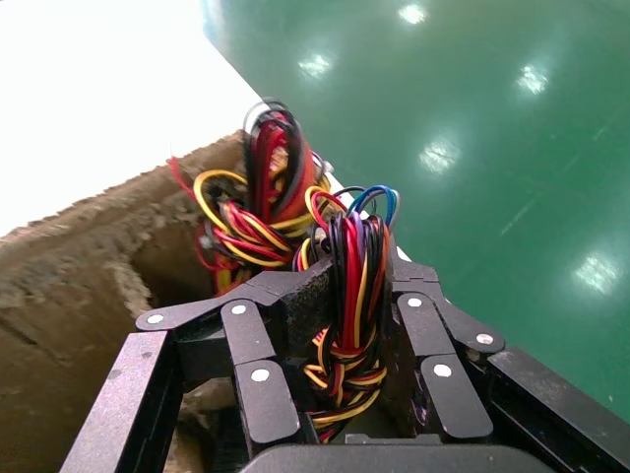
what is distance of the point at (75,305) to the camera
21.8 cm
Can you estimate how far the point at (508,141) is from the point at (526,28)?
72.5 cm
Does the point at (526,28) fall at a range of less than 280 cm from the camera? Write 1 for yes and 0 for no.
1
